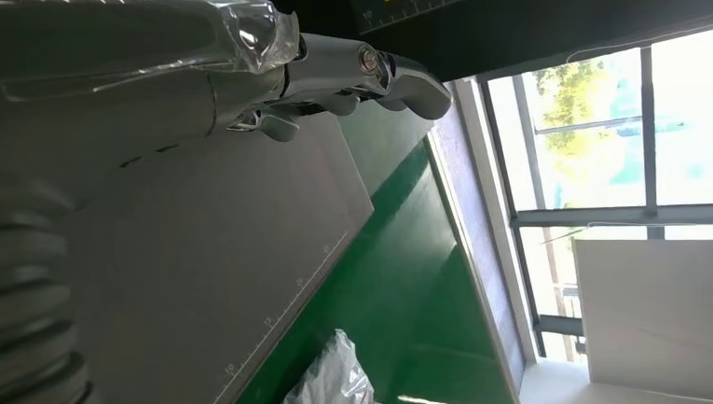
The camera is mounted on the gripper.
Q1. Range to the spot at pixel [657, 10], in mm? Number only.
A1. 229

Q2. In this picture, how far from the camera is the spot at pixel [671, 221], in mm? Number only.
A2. 2679

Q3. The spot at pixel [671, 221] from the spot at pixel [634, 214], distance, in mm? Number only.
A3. 208

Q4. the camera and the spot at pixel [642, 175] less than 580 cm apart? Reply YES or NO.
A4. YES.

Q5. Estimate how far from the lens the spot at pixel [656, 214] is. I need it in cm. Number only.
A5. 274.7

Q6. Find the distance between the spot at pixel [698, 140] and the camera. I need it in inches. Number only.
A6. 98.6

